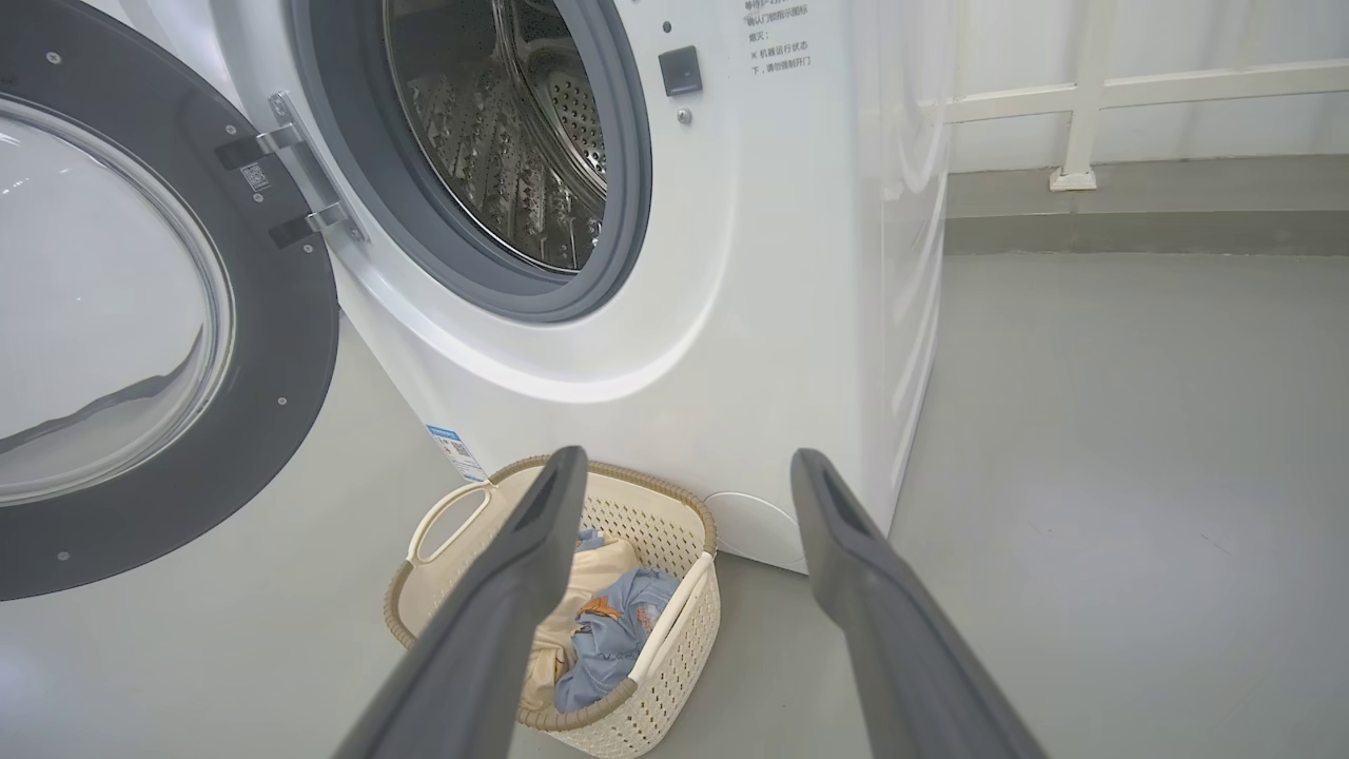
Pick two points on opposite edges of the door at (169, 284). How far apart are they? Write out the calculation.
True span ≈ 44.9 cm
Opposite edges: (169, 54), (169, 552)
Span in pixels = 552 - 54 = 498 px
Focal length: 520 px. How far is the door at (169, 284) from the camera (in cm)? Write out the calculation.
Distance from the camera = focal length * true span / span in pixels = 520 * 44.9 / 498 = 46.9 cm
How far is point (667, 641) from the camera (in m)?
0.39
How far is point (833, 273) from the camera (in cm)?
30.5
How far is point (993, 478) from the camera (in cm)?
59.5
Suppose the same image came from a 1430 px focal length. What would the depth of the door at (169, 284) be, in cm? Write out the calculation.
Distance from the camera = focal length * true span / span in pixels = 1430 * 44.9 / 498 = 128.9 cm
